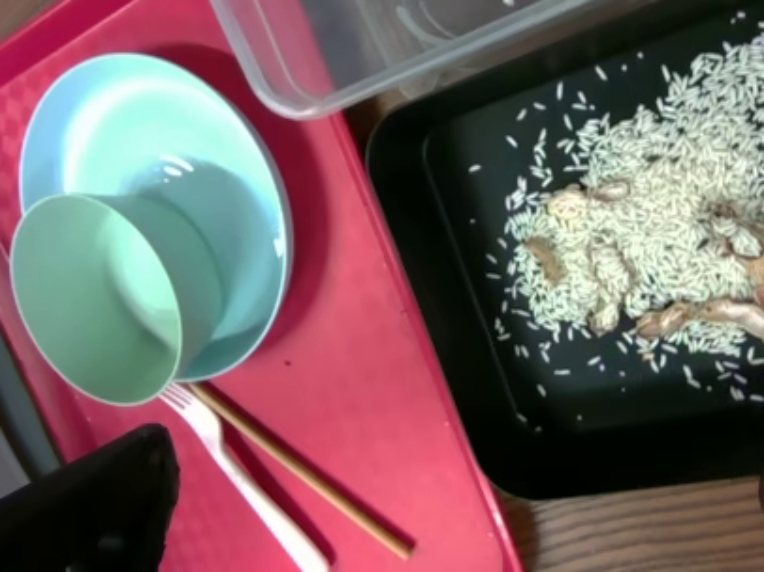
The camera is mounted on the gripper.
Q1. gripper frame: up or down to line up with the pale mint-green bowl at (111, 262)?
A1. down

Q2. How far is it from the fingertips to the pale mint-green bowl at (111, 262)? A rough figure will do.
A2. 35cm

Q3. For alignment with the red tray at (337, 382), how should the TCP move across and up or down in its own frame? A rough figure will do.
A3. 7cm left, 15cm down

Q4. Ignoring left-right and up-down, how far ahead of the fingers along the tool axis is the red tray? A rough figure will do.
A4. 20cm

